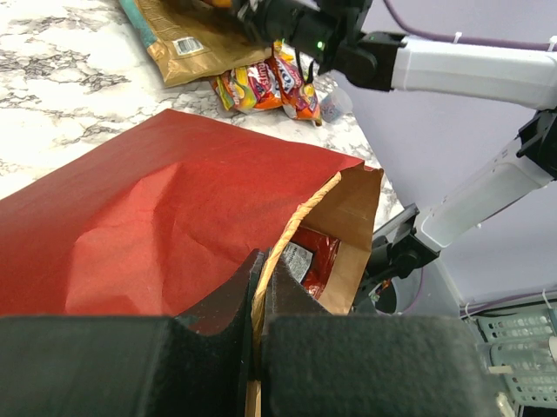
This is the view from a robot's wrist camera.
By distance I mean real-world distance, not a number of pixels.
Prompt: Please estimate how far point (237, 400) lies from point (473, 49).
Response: 43.4 cm

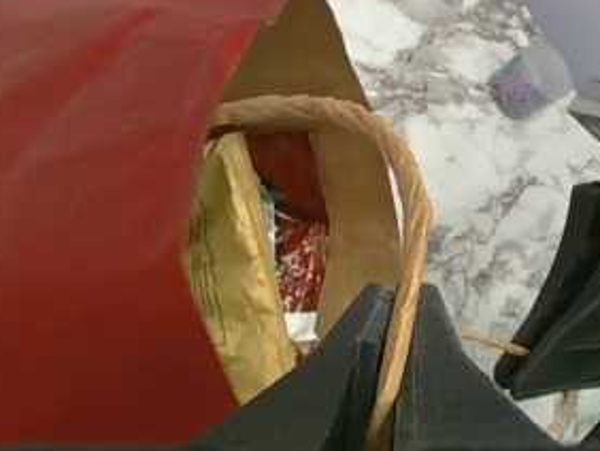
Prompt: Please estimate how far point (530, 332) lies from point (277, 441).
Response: 38.2 cm

